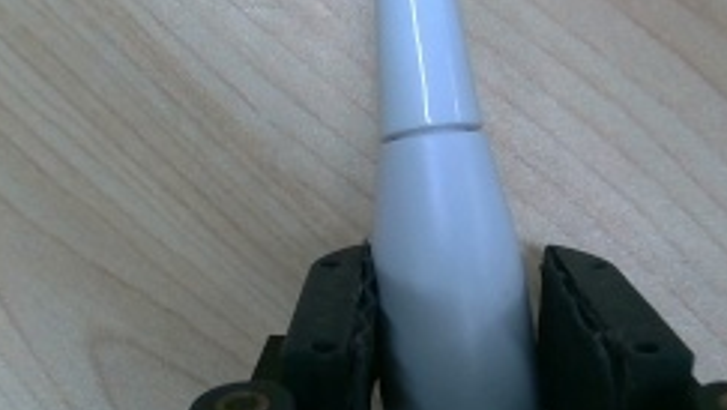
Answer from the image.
Along the optical axis, what's the offset from the white plastic toothbrush handle at (447, 270) to the point at (136, 378)? -> ~1.3 inches
Which is farther from the spot the photo was taken from, the point at (423, 124) or the point at (240, 79)? -> the point at (240, 79)
Please report the distance between the lens and the point at (213, 315). -> ~4.5 inches
Please give distance of the point at (423, 124) from the white plastic toothbrush handle at (447, 270). -> ~0.8 inches
Is the point at (593, 393) nearer to the point the photo was taken from than the point at (560, 112)? -> yes
